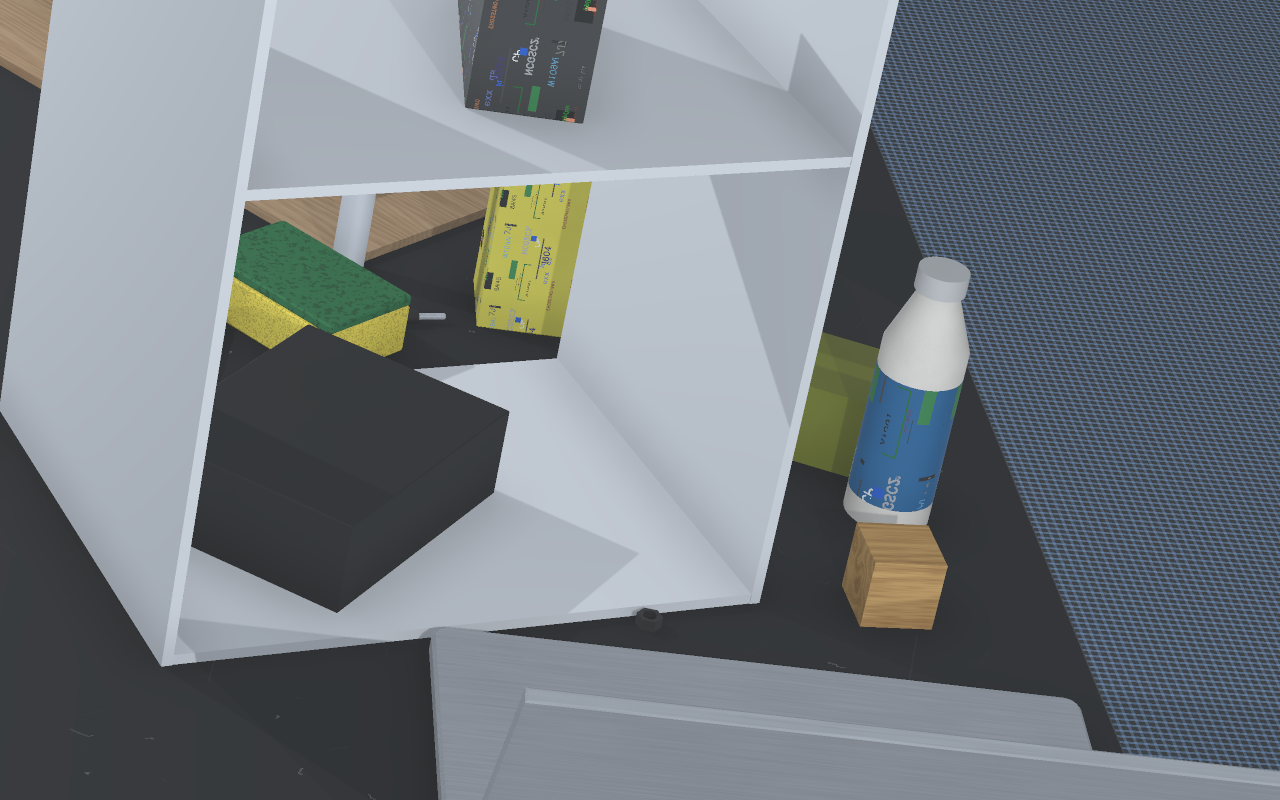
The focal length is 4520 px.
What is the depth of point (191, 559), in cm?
244.1
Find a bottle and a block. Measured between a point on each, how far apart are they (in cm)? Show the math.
Bottle: pixel (912, 401), depth: about 257.2 cm
Block: pixel (894, 575), depth: about 250.6 cm
Gap across the image: about 9.7 cm
Depth gap = 257.2 - 250.6 = 6.6 cm
Total distance = sqrt(gap across the image^2 + depth gap^2) = sqrt(9.7^2 + 6.6^2) = 11.7 cm
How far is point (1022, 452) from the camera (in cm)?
460.0
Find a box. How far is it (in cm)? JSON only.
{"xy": [338, 466], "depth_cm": 244.5}
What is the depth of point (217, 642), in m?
2.376
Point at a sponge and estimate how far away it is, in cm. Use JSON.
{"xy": [311, 292], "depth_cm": 265.8}
